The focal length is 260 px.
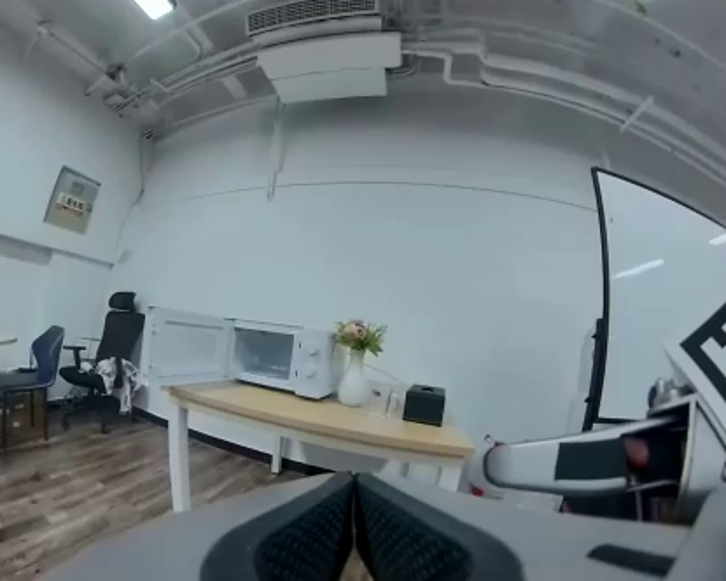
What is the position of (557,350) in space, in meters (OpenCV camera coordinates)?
(1.274, 0.345, 1.490)

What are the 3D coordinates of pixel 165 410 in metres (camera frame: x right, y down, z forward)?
(-1.785, 1.010, 1.854)

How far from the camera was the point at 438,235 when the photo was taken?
5.889ft

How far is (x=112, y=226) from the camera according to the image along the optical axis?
2.192 metres

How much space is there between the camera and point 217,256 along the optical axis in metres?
2.061

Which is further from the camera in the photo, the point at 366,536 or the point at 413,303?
the point at 413,303

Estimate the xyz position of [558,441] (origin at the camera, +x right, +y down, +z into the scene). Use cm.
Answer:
(10.3, 7.3, 10.4)

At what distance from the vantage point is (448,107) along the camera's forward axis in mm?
2050

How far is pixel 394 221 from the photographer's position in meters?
1.869

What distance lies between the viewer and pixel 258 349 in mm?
1117

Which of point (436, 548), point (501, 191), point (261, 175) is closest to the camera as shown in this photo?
point (436, 548)

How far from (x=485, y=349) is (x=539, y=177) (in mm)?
1373

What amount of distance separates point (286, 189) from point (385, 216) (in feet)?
2.793

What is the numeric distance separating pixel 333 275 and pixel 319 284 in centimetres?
11.5

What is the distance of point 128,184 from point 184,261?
54.84 inches

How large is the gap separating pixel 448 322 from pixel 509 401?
645 mm

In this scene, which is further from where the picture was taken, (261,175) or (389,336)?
(261,175)

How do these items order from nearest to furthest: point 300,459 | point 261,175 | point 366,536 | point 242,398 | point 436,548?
point 436,548, point 366,536, point 242,398, point 300,459, point 261,175

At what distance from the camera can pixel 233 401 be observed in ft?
2.304

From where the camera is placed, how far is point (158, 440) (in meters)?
1.564

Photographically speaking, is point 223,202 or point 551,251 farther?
point 223,202

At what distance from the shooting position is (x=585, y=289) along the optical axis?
155.3 centimetres

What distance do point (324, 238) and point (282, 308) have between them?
23.14 inches
